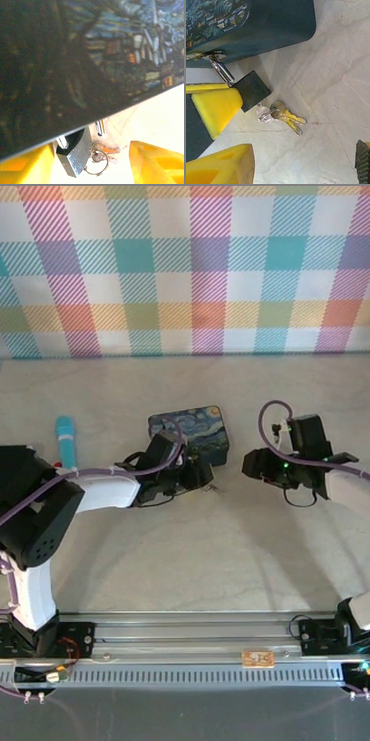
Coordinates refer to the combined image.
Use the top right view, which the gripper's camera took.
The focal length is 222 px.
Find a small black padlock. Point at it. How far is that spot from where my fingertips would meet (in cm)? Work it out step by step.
Where the fingertips would meet: pixel (305, 155), depth ~ 9.3 cm
Small black padlock: pixel (253, 89), depth ~ 20.6 cm
Forward = object depth - fingertip depth = 20.6 - 9.3 = 11.3 cm
Right of the fingertips ~ -4.7 cm
Down from the fingertips ~ -1.9 cm
Total distance = sqrt(forward**2 + right**2 + down**2) = sqrt(11.3**2 + (-4.7)**2 + (-1.9)**2) = 12.4 cm
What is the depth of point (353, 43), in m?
0.17
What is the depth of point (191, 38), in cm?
16.1
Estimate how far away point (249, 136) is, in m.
0.23
